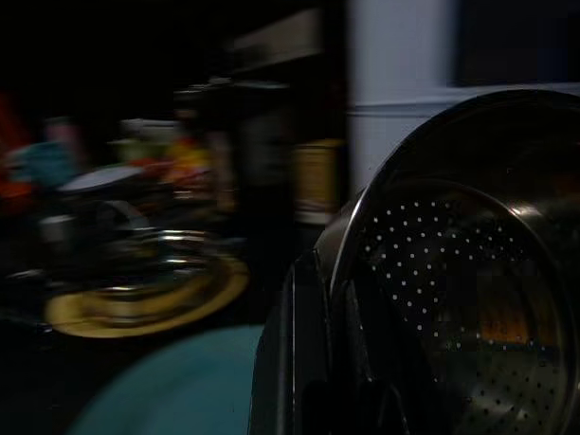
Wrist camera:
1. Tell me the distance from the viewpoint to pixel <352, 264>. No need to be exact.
Close to 8 cm.
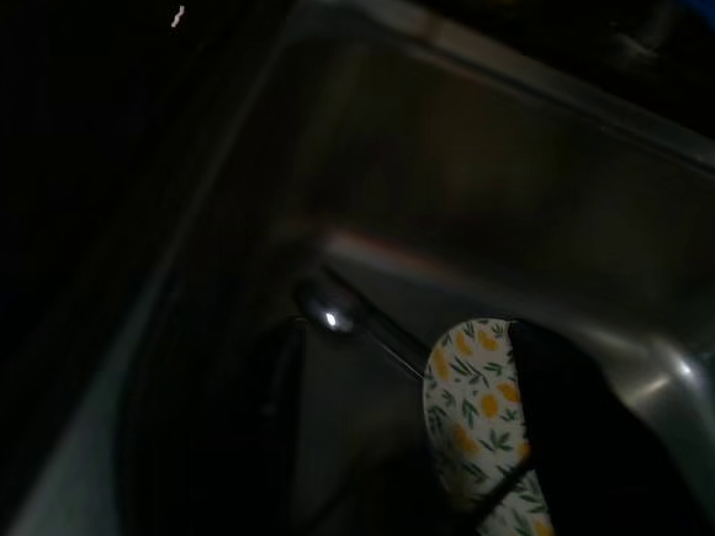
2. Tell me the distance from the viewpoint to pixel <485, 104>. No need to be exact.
Close to 35 cm.
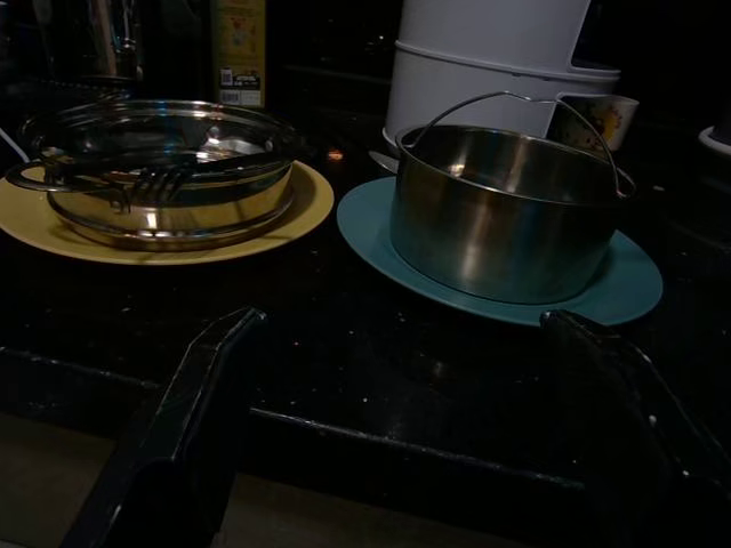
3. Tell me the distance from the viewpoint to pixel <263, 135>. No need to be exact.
Close to 36 cm.
